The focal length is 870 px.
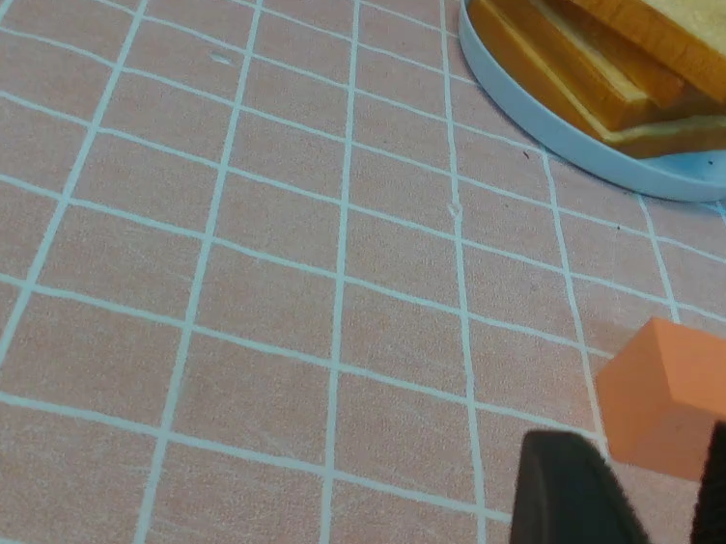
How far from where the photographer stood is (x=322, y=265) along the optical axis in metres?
0.33

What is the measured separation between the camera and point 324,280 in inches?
12.63

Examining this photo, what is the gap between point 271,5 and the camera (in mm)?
444

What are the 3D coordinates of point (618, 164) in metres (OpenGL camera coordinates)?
(0.121, 0.051, -0.423)

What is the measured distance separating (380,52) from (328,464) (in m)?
0.26

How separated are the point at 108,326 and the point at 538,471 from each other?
186mm

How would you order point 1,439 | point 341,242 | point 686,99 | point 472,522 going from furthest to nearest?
point 686,99 > point 341,242 > point 472,522 > point 1,439

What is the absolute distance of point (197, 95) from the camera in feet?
1.19

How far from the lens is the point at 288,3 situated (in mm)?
453

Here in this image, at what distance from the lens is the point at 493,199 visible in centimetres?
40.7

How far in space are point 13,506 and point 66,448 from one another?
0.070 ft

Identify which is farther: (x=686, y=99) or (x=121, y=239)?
(x=686, y=99)

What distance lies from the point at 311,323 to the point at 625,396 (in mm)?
112

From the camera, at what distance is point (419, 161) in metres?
0.40

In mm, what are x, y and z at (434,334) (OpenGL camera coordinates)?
(27, -23, -327)

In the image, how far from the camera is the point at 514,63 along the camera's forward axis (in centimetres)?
45.1

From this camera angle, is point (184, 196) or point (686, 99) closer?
point (184, 196)

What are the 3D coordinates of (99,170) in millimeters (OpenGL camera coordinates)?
(-94, 36, -306)

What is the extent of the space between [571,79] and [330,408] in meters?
0.23

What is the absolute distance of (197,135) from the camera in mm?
345

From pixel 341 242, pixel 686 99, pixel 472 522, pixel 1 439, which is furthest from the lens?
pixel 686 99

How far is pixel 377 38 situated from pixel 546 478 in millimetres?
397

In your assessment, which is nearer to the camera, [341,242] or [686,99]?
[341,242]
